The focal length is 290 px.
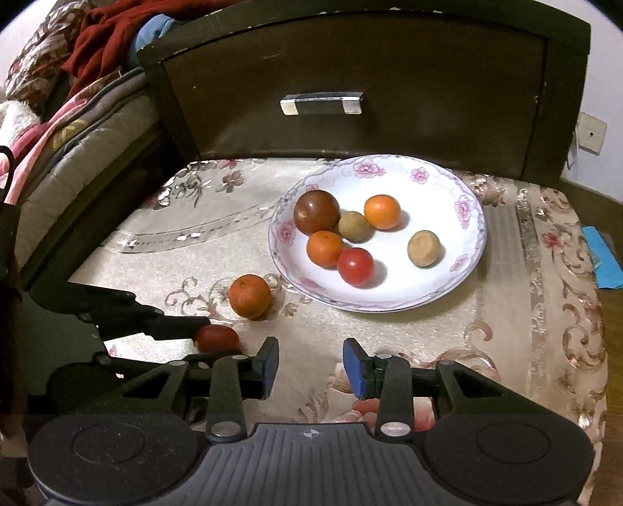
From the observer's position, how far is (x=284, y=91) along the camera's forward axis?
11.06 inches

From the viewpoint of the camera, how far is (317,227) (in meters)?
0.240

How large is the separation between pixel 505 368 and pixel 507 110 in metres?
0.234

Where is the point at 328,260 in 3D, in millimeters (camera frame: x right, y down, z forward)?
(12, -11, 227)

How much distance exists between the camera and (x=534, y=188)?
0.238 meters

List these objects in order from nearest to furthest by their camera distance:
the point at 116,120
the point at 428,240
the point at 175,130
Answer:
the point at 428,240 < the point at 116,120 < the point at 175,130

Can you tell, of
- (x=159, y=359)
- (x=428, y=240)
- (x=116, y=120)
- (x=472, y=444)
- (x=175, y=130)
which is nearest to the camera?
(x=472, y=444)

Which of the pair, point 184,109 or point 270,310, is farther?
point 184,109

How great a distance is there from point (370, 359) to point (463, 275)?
0.366 feet

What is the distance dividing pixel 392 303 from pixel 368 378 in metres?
0.101

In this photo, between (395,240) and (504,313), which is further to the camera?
(395,240)

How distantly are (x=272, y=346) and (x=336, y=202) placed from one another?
15.7 centimetres

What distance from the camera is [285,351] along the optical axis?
212 millimetres

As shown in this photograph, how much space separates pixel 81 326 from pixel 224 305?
0.136m

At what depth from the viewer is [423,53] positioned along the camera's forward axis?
0.194m

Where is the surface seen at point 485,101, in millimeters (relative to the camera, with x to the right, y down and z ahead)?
(165, -166, 204)

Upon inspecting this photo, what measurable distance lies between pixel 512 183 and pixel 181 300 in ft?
1.208

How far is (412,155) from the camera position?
0.952 ft

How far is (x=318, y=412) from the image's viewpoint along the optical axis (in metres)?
0.178

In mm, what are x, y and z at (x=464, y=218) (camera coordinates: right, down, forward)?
(128, -47, 219)

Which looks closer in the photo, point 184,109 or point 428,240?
point 428,240

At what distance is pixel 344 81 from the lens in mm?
249

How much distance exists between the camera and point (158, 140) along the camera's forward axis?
399 mm
